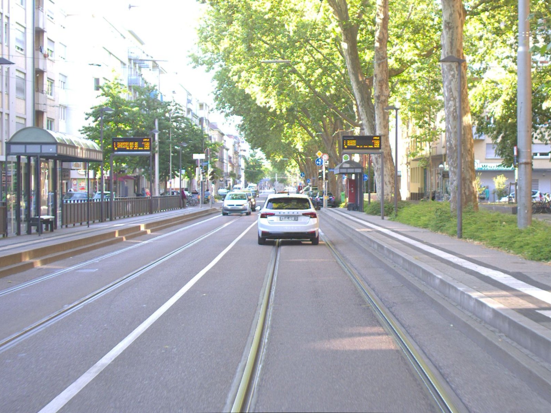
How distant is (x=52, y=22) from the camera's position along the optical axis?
77510 millimetres

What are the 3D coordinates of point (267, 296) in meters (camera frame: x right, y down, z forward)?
(-0.12, 1.27, 16.78)

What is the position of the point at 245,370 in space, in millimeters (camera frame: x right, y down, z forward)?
(-250, 1371, 9903)

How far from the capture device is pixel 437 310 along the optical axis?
1448 centimetres

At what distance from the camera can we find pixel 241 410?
26.8 feet

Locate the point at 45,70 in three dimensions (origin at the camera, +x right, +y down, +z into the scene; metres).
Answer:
(-14.76, -8.68, 76.05)

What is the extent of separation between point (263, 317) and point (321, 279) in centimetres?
588

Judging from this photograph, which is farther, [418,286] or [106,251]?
[106,251]

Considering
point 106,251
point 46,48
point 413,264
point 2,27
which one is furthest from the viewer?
point 46,48

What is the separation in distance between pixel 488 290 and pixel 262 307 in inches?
121

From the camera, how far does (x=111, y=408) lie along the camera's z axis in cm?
803

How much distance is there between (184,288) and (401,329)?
5404 millimetres

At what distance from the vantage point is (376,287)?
18407mm

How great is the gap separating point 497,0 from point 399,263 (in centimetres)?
3911

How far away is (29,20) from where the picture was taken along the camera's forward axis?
2839 inches

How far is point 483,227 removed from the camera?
28.6 meters

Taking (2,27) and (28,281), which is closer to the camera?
(28,281)

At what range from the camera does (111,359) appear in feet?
33.9

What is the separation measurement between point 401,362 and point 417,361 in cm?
27

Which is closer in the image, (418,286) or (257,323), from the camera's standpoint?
(257,323)

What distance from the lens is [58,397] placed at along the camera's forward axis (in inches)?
335

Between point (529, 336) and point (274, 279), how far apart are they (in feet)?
32.4

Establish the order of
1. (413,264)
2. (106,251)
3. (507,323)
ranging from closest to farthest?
1. (507,323)
2. (413,264)
3. (106,251)
